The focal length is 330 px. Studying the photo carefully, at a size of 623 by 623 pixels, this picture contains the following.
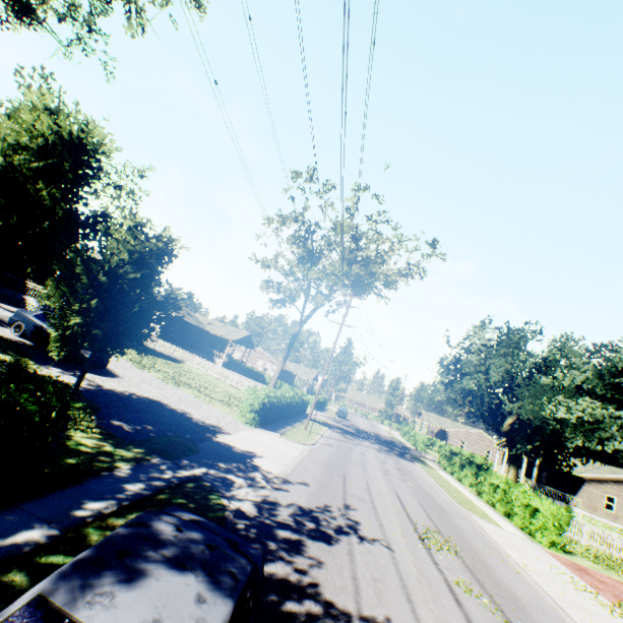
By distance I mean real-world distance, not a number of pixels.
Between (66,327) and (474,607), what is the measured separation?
1253 cm

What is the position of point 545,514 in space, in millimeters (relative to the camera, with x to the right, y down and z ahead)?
(12214, 10638, 16811)

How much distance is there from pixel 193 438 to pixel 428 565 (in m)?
9.02

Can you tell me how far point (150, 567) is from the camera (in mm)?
2800

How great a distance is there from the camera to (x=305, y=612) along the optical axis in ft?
18.1

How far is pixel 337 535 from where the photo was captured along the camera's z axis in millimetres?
8922

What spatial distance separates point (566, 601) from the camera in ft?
33.2

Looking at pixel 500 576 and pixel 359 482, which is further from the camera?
pixel 359 482

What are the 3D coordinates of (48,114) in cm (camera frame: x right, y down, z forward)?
(-803, -600, 1004)

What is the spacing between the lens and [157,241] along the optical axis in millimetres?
9086

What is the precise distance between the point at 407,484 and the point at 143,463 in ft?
52.9

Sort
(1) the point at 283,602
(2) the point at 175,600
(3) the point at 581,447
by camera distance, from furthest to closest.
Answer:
(3) the point at 581,447 → (1) the point at 283,602 → (2) the point at 175,600

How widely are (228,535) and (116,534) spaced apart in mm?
2046

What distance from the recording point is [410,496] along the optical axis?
16.6 meters

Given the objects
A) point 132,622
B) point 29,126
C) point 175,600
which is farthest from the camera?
point 29,126

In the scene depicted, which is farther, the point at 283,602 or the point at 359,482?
the point at 359,482

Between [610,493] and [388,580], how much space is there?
4261cm

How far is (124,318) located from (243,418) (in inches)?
470

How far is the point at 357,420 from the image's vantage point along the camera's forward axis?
65441 millimetres

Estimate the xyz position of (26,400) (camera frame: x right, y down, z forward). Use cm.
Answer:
(-525, 166, 608)

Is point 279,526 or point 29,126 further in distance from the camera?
point 29,126

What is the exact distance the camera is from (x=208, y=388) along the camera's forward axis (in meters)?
27.3

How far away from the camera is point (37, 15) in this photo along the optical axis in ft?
21.6
